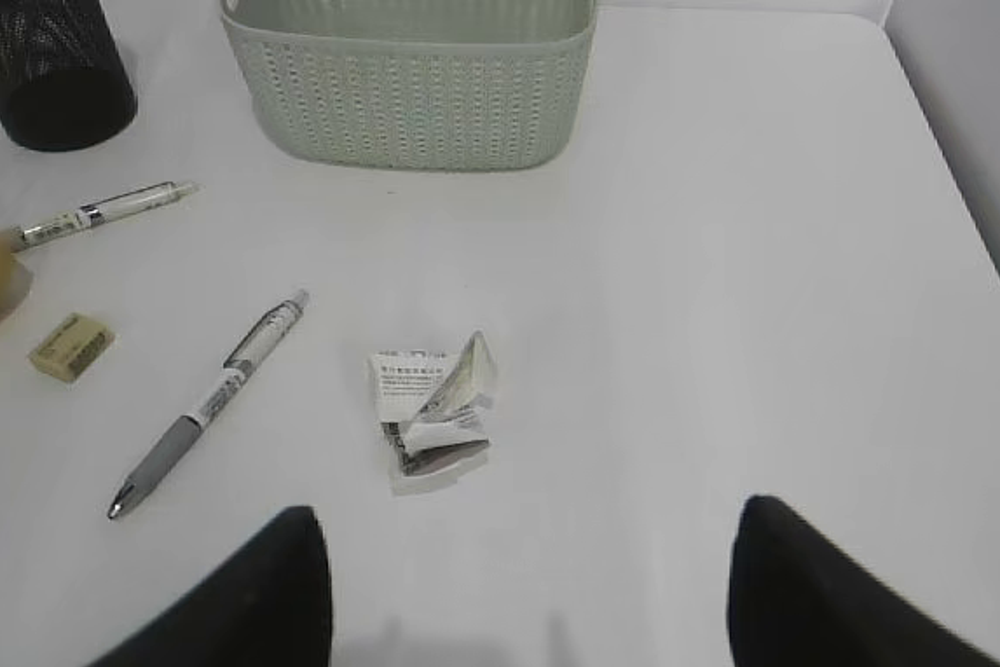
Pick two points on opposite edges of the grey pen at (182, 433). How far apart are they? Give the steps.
Actual size ≈ 14.7 cm
Edge pixels: (112, 518), (303, 291)
Size in pixels = √((303 - 112)² + (518 - 291)²) = 297 px
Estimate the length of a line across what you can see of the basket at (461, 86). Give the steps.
Actual size ≈ 18.7 cm
Edge pixels: (248, 85), (582, 85)
Size in pixels = 582 - 248 = 334 px
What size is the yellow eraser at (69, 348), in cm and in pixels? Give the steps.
Actual size ≈ 3.4 cm
Edge pixels: (45, 373), (97, 321)
Size in pixels = √((97 - 45)² + (373 - 321)²) = 74 px
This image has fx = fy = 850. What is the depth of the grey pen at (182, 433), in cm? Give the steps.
Depth = focal length × actual size / size in pixels = 850 × 14.7 / 297 = 42.1 cm
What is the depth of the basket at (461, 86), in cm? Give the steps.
Depth = focal length × actual size / size in pixels = 850 × 18.7 / 334 = 47.6 cm
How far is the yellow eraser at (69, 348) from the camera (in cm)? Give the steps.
Depth = focal length × actual size / size in pixels = 850 × 3.4 / 74 = 39.1 cm
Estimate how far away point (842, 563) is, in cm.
9.8
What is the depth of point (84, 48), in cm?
49.7
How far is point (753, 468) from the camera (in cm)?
40.0
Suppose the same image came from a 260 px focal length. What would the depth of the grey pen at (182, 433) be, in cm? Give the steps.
Depth = focal length × actual size / size in pixels = 260 × 14.7 / 297 = 12.9 cm
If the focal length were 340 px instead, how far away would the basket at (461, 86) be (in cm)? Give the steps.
Depth = focal length × actual size / size in pixels = 340 × 18.7 / 334 = 19.0 cm
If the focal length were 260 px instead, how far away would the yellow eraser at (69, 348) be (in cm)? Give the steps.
Depth = focal length × actual size / size in pixels = 260 × 3.4 / 74 = 11.9 cm
